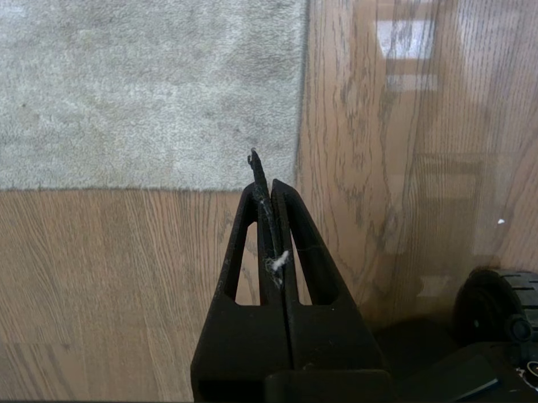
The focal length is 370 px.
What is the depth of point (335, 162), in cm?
47.7
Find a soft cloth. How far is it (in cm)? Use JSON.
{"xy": [40, 93], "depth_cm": 44.5}
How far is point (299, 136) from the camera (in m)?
0.465
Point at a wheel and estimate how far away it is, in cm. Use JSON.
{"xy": [505, 297], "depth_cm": 45.4}
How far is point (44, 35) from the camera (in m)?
0.419
